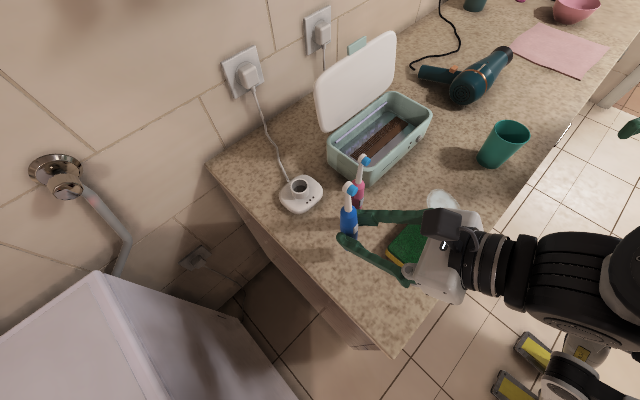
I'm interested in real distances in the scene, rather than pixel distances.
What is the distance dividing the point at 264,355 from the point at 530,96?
1298mm

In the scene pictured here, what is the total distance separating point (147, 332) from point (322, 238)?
35.5 centimetres

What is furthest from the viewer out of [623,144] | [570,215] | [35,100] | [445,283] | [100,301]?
[623,144]

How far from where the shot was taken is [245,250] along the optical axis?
106.1cm

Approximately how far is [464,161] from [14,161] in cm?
81.2

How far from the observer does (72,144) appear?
1.361ft

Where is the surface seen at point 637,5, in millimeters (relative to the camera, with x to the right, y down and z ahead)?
(1123, -688, 916)

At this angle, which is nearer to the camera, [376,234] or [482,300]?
[376,234]

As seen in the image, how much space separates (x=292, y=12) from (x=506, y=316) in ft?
4.707

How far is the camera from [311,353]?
1.126 metres

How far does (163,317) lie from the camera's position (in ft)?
1.833

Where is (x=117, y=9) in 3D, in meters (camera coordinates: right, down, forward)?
(-0.278, -0.262, 0.356)

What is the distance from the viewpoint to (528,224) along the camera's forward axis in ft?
4.563

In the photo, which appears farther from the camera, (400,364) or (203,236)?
(400,364)

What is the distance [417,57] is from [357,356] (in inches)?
45.96

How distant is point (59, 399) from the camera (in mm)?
372

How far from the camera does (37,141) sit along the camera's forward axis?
0.382 meters

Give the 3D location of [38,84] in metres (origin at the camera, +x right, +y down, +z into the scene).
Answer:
(-0.376, -0.154, 0.346)

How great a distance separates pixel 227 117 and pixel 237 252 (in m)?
0.594

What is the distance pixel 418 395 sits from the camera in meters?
1.041

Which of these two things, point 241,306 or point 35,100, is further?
point 241,306

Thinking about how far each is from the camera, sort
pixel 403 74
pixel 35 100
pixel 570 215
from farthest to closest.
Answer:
pixel 570 215, pixel 403 74, pixel 35 100

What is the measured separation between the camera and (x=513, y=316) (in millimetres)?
1172
